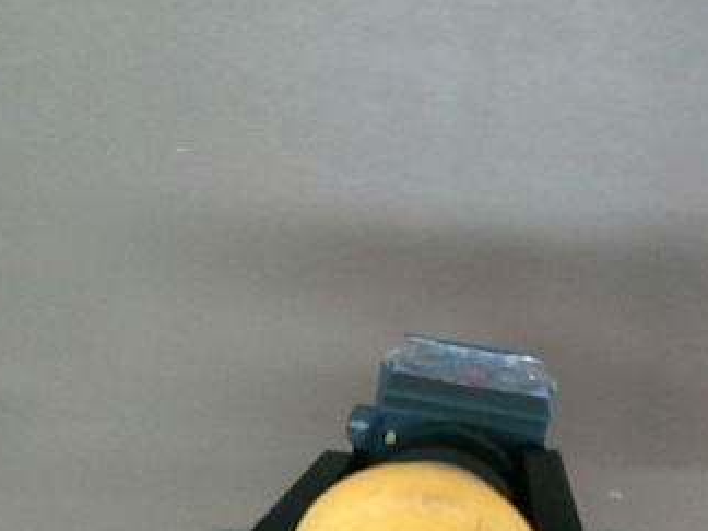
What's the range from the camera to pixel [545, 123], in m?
about 0.34 m
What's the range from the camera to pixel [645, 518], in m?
about 0.36 m
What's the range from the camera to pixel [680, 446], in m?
about 0.36 m
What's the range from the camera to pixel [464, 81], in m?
about 0.35 m
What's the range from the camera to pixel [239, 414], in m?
about 0.38 m
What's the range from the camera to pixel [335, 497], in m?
about 0.13 m
